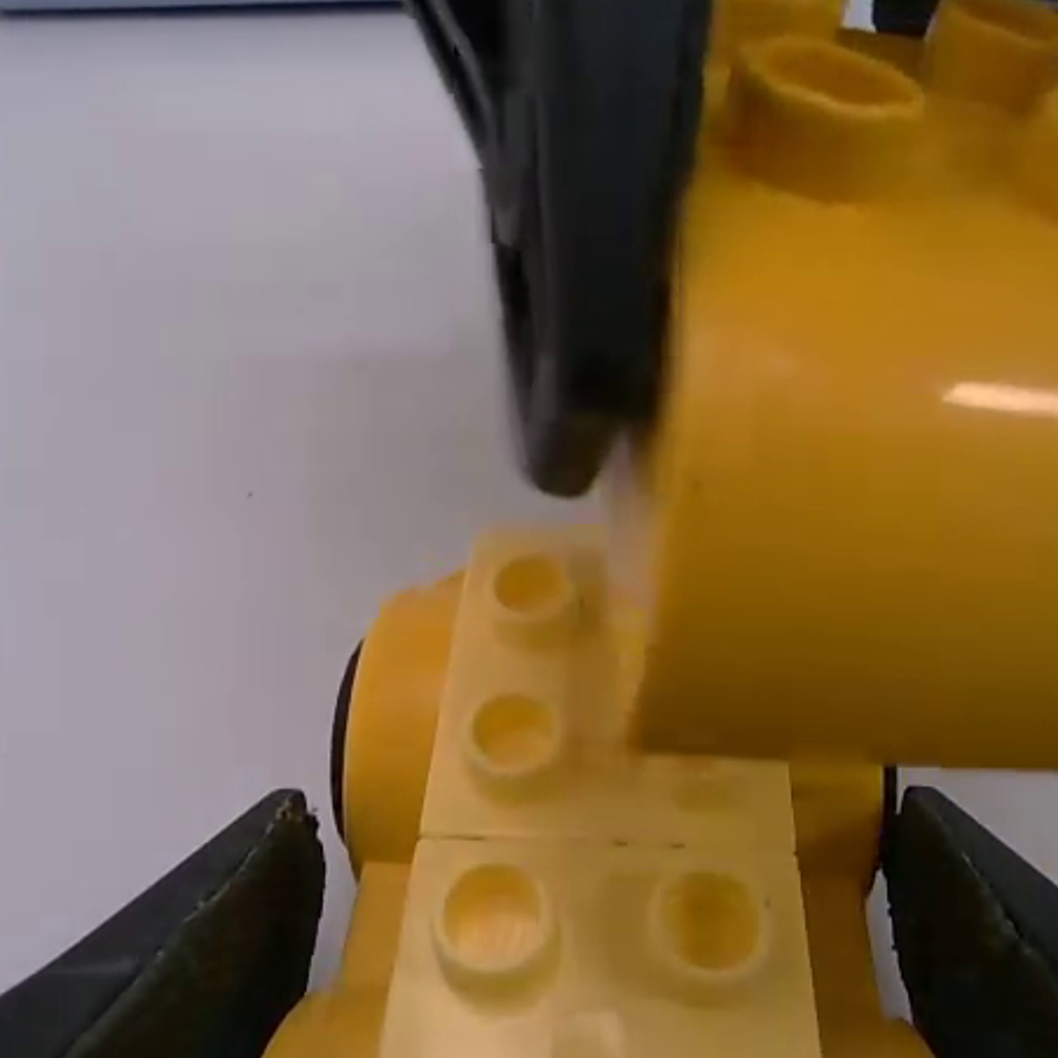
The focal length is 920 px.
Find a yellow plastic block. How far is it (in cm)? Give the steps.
Location: (562, 956)
Endpoints: (401, 953), (806, 953)
Apparent size = 806 - 401 = 405 px
Actual size ≈ 2.9 cm
Distance = focal length * actual size / apparent size = 920 * 2.9 / 405 = 6.6 cm
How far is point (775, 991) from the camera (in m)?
0.063
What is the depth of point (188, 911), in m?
0.065
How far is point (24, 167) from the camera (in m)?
0.263
